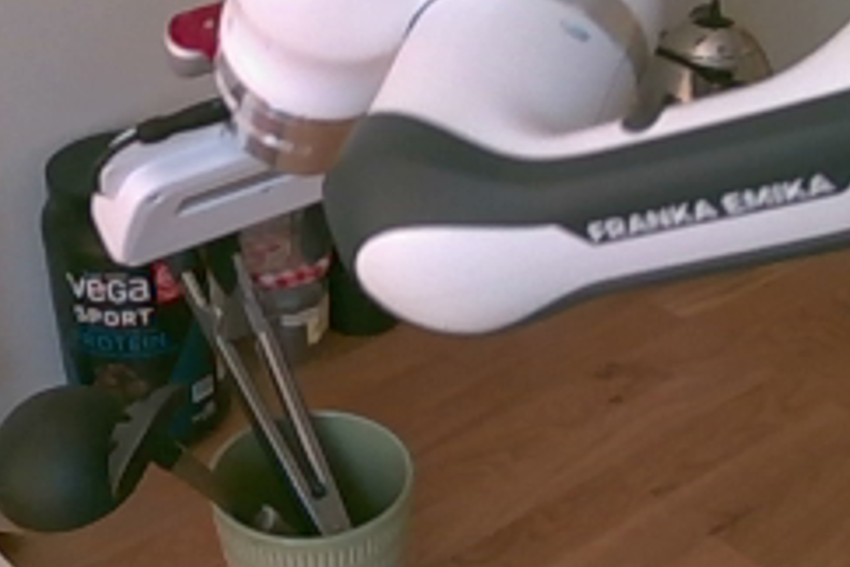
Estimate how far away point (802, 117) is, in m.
0.413
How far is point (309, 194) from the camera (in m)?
0.710
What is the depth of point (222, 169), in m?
0.644
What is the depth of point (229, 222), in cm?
69.4
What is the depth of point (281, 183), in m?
0.686
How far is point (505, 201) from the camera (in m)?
0.469
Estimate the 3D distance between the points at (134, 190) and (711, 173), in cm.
29.7
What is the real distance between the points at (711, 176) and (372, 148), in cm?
12.3
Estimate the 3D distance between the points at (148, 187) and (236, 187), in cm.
5.4
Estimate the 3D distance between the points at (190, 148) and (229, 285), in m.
0.154
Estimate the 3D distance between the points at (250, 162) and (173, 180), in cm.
3.9
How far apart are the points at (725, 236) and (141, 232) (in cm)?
30.7
